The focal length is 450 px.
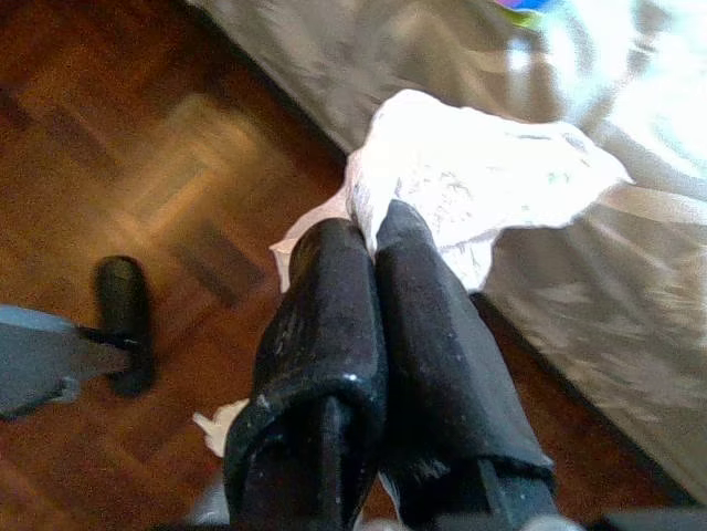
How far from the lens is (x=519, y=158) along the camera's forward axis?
0.120 meters

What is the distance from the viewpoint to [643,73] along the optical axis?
0.192 meters

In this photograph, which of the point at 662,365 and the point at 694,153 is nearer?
the point at 694,153

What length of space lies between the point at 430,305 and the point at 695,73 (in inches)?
8.18

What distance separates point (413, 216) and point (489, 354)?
3.0 cm

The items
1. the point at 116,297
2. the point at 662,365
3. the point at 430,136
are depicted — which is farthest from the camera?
the point at 116,297

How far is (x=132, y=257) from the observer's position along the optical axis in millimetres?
649

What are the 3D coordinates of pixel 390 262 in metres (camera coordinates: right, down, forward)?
(0.006, 0.000, 0.068)

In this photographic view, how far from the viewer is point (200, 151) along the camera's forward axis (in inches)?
25.36

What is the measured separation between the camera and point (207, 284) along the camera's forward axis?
652 mm

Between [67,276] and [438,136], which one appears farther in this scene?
[67,276]

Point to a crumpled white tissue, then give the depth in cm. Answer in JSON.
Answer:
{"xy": [464, 183], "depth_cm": 11.0}

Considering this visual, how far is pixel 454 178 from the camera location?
0.360 ft

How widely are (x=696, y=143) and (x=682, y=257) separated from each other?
0.191 ft

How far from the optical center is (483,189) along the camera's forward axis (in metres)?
0.111

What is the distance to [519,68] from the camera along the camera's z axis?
201 millimetres

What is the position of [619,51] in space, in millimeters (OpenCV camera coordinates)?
(116, -90, 191)

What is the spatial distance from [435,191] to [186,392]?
0.640 m
